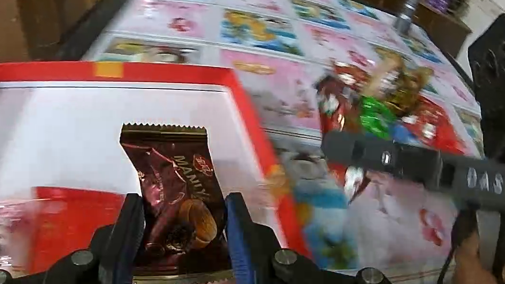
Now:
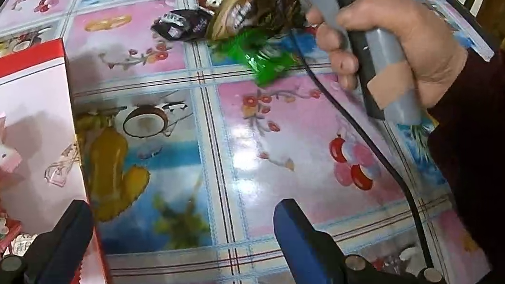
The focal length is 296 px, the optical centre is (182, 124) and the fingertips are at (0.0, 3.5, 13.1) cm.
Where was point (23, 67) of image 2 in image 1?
[188, 81]
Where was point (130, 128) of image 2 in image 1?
[294, 169]
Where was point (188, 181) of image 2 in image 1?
[340, 220]
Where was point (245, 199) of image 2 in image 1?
[375, 239]
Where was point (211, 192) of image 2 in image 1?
[355, 230]
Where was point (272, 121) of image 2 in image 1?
[387, 188]
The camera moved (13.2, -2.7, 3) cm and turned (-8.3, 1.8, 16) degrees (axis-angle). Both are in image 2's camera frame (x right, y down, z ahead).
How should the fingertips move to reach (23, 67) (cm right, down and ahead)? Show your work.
Match in image 1: (188, 81)
Lens distortion: too large to triangulate
Estimated depth ≈ 25.7 cm
Right of the camera ≈ -15.7 cm
Down from the camera ≈ -5.6 cm
Offset = (right, down, depth) − fingertips = (-15.7, -5.6, 25.7) − (0.0, 3.5, 13.1) = (-15.7, -9.1, 12.6) cm
Would the fingertips close on that exact spot? no
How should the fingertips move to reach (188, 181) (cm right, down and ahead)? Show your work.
Match in image 1: (340, 220)
Lens distortion: too large to triangulate
Estimated depth ≈ 19.0 cm
Right of the camera = (x − centre x) × depth / focal length = (188 − 182) × 19.0 / 296 = 0.4 cm
Down from the camera = (y − centre y) × depth / focal length = (181 − 124) × 19.0 / 296 = 3.7 cm
Offset = (right, down, depth) − fingertips = (0.4, 3.7, 19.0) − (0.0, 3.5, 13.1) = (0.4, 0.2, 5.9) cm
Would the fingertips close on that exact spot? no
